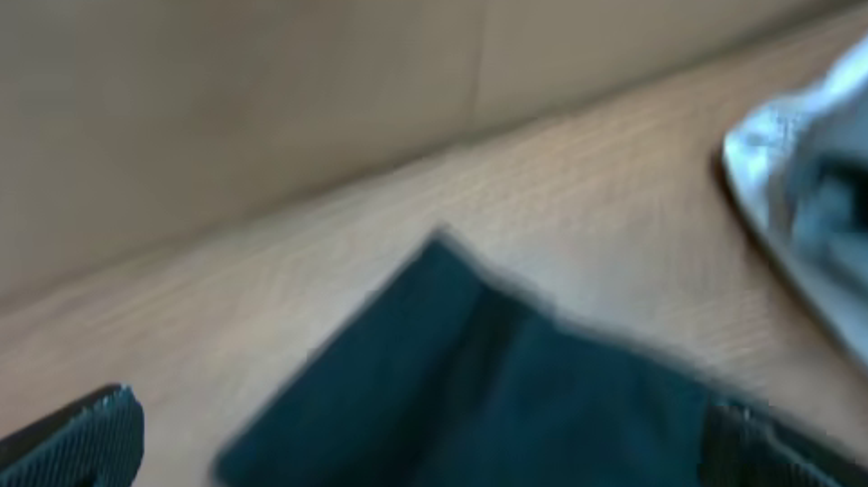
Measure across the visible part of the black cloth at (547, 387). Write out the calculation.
Real size: about 19.7 cm
Opposite edges: (287, 389), (702, 387)
Size in the image = sqrt((702 - 287)^2 + (389 - 387)^2) = 415 px
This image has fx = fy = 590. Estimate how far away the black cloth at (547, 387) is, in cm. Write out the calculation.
Distance from the camera = focal length * real size / size in the image = 590 * 19.7 / 415 = 28.0 cm
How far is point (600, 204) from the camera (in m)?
0.321
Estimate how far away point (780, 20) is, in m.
0.362
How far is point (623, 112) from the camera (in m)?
0.349
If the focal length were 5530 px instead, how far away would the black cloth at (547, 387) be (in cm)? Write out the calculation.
Distance from the camera = focal length * real size / size in the image = 5530 * 19.7 / 415 = 262.5 cm
